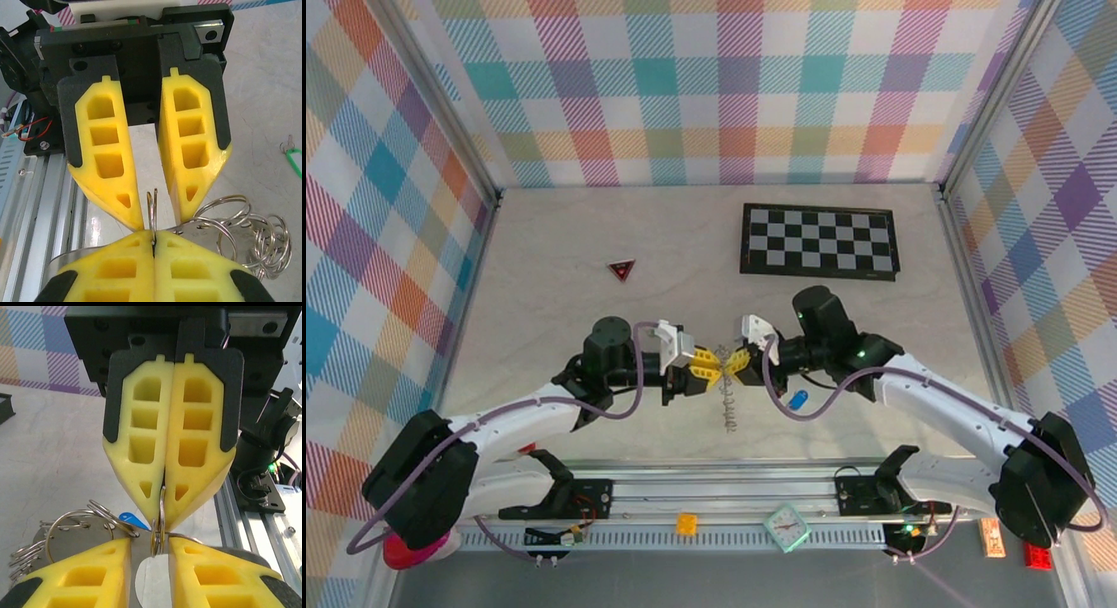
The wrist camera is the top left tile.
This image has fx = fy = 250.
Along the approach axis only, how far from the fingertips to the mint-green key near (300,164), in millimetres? 201 millimetres
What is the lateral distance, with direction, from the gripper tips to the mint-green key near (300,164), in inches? right: 7.3 inches
